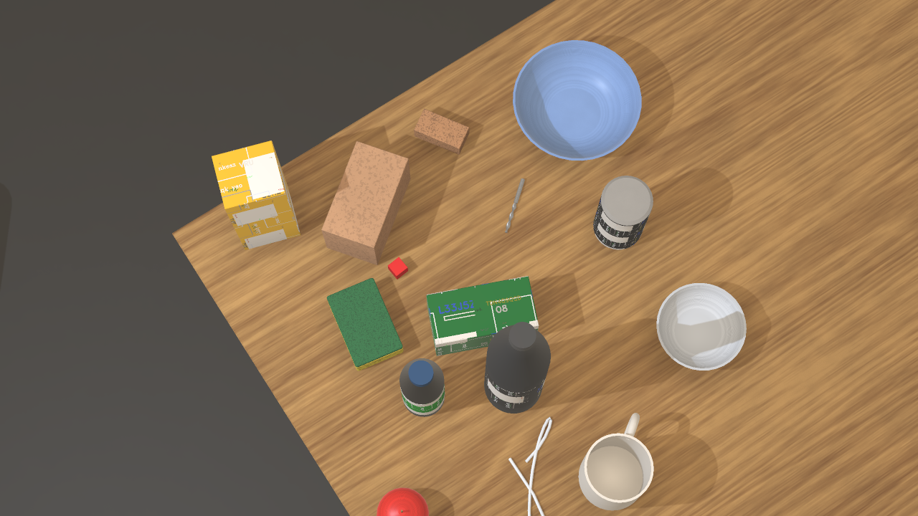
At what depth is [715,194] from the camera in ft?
6.714

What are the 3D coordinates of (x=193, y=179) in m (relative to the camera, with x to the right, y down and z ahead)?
(-0.526, -0.156, 3.018)

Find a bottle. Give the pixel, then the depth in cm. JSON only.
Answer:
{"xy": [516, 368], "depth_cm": 175.7}

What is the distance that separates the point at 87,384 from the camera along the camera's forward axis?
114.51 inches

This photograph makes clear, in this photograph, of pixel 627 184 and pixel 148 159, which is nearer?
pixel 627 184

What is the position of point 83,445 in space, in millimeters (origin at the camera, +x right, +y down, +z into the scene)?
(-711, 355, 2878)

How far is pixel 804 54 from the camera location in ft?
6.890

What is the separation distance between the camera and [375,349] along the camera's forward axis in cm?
195.7

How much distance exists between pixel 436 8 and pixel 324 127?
34.3 cm

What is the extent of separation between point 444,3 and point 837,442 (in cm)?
148.0

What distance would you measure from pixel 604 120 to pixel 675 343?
32.3cm

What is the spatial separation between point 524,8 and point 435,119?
1.130 metres

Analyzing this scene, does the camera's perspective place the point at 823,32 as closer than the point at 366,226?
No

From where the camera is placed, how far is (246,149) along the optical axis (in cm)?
186.6

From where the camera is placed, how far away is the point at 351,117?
120.17 inches

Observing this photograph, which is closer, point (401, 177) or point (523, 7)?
point (401, 177)

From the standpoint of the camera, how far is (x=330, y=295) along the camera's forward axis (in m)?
1.976

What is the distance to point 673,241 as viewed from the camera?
79.89 inches
